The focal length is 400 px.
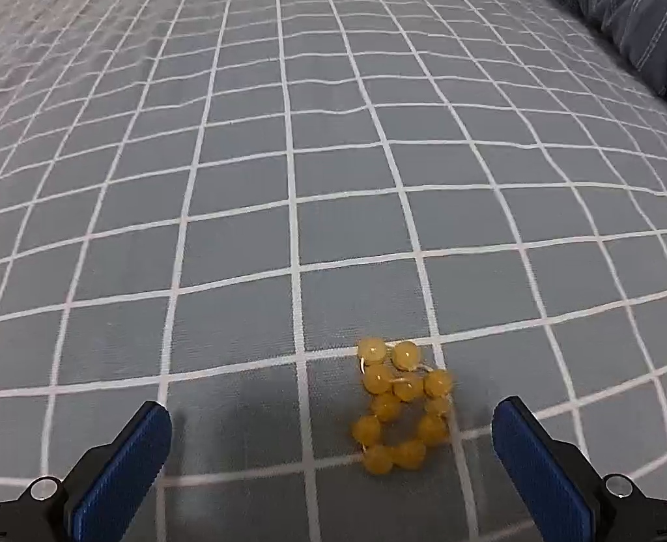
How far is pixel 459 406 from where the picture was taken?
125 millimetres

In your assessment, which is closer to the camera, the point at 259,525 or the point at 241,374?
the point at 259,525

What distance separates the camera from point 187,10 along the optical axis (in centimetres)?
31.4

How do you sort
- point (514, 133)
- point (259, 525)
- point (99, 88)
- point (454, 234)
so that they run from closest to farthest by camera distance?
point (259, 525), point (454, 234), point (514, 133), point (99, 88)

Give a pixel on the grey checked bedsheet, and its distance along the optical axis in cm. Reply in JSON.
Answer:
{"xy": [203, 130], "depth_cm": 20.7}

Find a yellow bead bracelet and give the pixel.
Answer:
[400,413]

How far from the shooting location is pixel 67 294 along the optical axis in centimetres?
14.5

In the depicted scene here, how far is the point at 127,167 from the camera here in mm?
191

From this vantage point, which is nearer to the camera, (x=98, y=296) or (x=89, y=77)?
(x=98, y=296)

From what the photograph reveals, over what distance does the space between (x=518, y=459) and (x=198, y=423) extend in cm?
9.8

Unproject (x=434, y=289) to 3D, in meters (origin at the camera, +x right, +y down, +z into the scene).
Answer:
(0.039, 0.007, 0.151)

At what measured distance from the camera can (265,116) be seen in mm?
214

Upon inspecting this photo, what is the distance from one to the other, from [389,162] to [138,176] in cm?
12.8

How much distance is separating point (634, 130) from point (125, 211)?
352mm

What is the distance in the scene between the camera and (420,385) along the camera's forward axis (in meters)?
0.13

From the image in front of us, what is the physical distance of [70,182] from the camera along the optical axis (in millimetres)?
184

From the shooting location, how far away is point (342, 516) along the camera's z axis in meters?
0.10

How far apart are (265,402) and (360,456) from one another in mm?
35

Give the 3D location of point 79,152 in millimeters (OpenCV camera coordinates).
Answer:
(-152, -74, 200)
